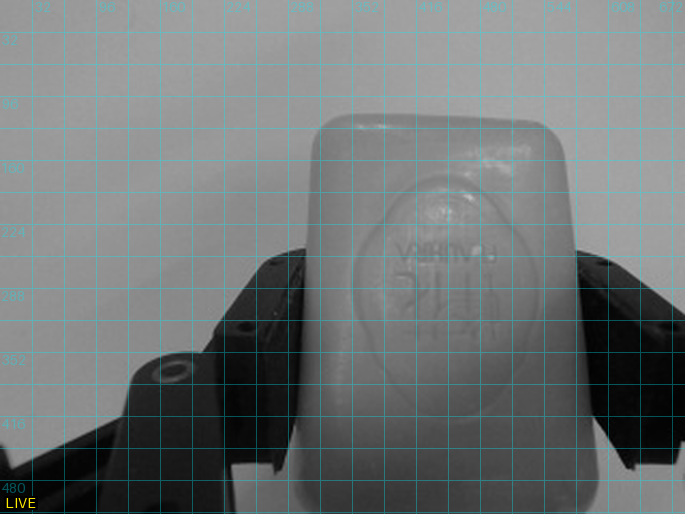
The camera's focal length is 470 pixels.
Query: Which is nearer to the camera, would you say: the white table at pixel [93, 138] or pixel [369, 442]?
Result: Pixel [369, 442].
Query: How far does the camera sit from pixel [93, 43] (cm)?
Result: Around 17.7cm.
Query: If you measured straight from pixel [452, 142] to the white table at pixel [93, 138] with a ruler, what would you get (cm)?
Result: Around 13.5cm.
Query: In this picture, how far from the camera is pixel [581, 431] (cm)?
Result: Around 6.9cm.
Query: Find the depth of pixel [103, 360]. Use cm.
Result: Around 13.9cm.
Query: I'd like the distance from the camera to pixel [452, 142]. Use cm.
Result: Around 7.8cm.
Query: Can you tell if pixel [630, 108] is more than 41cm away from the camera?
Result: No.
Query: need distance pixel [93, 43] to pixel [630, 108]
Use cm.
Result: Around 20.1cm.
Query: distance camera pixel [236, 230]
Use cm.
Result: Around 15.2cm.
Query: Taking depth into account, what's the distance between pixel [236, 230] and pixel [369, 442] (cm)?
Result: Around 9.9cm.
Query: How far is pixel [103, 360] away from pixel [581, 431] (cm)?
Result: Around 12.6cm.
